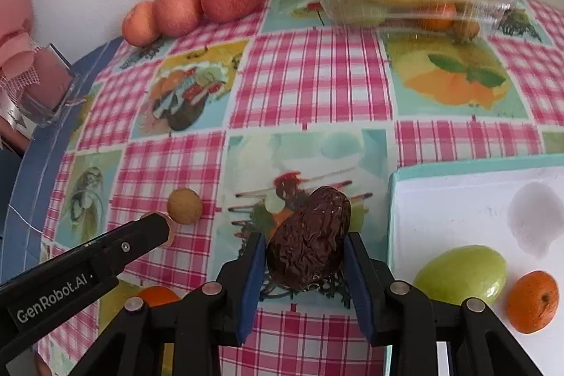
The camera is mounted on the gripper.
What is the length of the wrinkled dark fruit near (304, 253) at its widest or tallest, whichever is longer (meters)? -> 0.053
